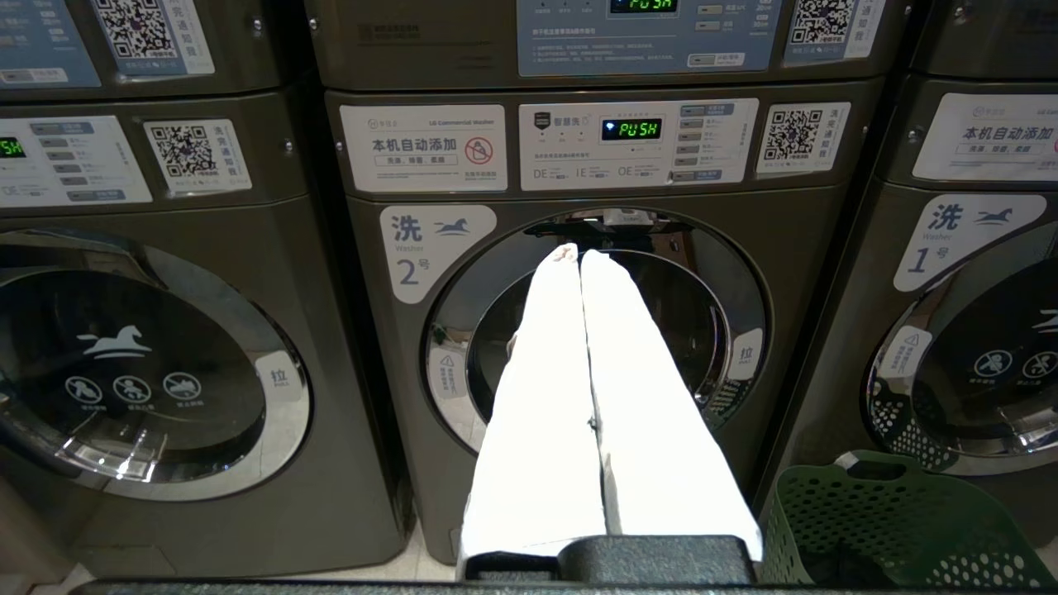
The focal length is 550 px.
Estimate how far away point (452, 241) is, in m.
0.711
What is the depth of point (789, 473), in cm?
100.7
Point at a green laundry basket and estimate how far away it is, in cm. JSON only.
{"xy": [916, 521], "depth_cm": 103.8}
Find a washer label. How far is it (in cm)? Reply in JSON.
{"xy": [424, 147], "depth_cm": 63.8}
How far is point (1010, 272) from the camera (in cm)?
75.7
